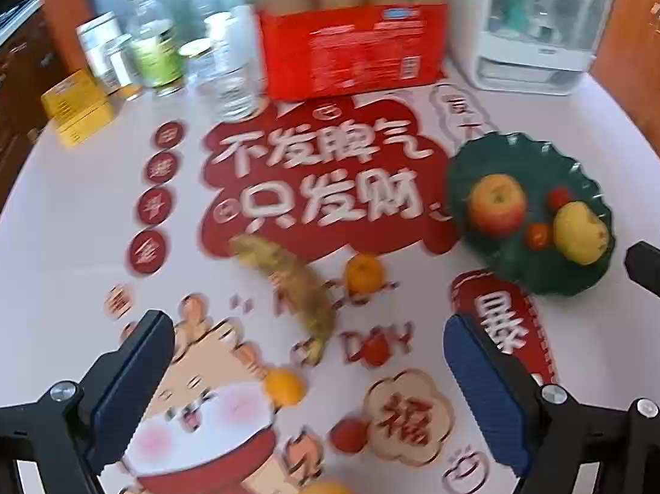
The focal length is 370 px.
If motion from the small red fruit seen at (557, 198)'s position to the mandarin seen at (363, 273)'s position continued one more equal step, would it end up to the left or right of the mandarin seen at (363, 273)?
left
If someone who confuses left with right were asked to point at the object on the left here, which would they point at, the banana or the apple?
the apple
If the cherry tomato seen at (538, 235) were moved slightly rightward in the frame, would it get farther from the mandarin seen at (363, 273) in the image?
yes
